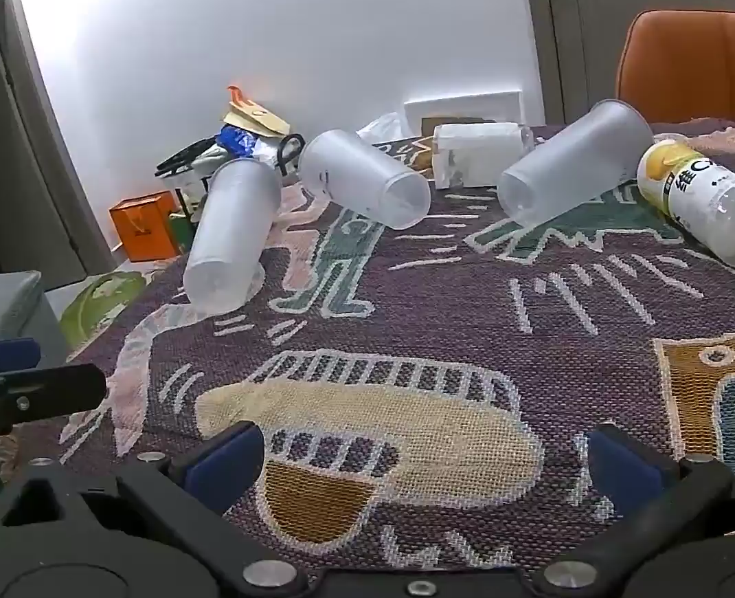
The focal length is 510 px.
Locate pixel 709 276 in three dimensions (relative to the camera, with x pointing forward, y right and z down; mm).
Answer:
(300, 237, -16)

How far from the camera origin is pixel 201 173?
7.009ft

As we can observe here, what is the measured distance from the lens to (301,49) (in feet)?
6.204

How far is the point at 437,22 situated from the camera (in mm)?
1667

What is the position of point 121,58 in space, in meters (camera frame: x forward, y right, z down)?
(2.144, -1.256, -1.180)

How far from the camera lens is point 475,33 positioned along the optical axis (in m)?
1.644

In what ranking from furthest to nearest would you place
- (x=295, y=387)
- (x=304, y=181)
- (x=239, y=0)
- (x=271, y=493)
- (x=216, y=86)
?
1. (x=216, y=86)
2. (x=239, y=0)
3. (x=304, y=181)
4. (x=295, y=387)
5. (x=271, y=493)

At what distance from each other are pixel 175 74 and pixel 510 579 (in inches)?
98.70

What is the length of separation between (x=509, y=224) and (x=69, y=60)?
278.2 centimetres

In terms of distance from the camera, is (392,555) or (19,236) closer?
(392,555)

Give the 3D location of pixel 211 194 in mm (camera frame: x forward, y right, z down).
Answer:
(502, -161, -106)

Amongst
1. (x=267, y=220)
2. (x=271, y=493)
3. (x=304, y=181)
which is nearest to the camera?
(x=271, y=493)

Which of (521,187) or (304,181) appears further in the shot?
(304,181)

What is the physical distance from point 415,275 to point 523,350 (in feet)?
0.419

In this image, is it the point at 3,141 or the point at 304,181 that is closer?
the point at 304,181

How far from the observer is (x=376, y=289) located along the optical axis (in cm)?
40.2

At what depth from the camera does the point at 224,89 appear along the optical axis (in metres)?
2.095

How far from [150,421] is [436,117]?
1.745 metres

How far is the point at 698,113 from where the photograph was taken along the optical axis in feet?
2.355

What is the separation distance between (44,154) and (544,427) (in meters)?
2.995

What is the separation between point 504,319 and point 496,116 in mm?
1634

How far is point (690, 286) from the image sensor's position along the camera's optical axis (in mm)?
299

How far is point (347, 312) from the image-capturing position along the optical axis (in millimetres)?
384
